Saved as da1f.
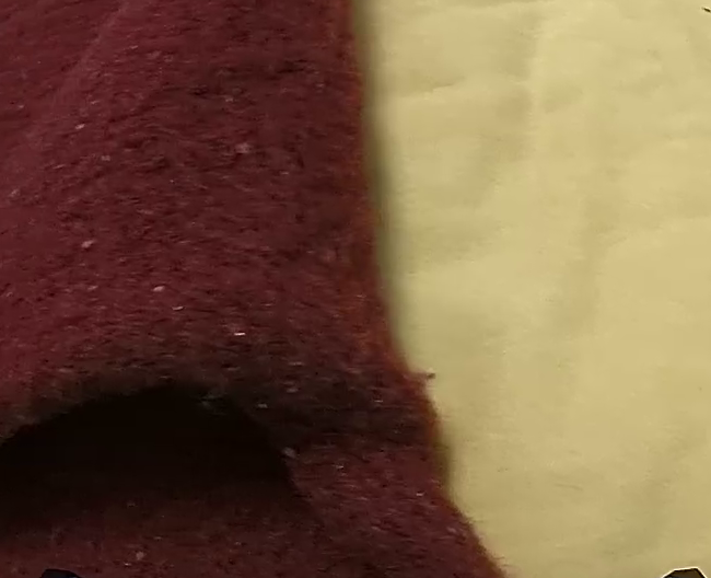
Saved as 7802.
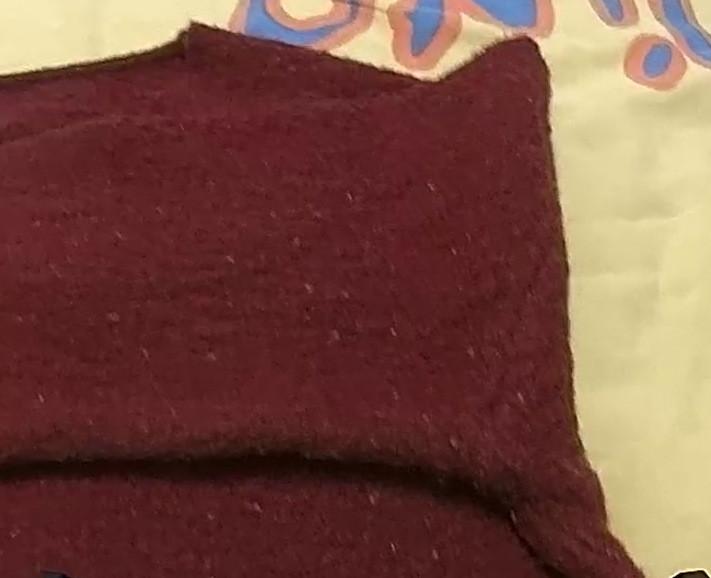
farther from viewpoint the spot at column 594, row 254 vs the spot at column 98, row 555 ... the spot at column 594, row 254
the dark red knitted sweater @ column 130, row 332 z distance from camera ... 0.232 metres
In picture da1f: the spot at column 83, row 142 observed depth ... 0.131 metres
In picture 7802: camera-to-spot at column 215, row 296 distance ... 0.238 metres
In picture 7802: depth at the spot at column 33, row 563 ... 0.187 metres
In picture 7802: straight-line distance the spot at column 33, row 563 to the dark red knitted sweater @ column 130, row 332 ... 0.088 metres
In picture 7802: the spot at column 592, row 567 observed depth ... 0.176 metres
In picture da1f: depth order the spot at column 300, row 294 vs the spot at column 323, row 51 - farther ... the spot at column 323, row 51
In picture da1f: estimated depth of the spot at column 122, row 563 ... 0.121 metres
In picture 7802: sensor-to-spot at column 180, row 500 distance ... 0.200 metres
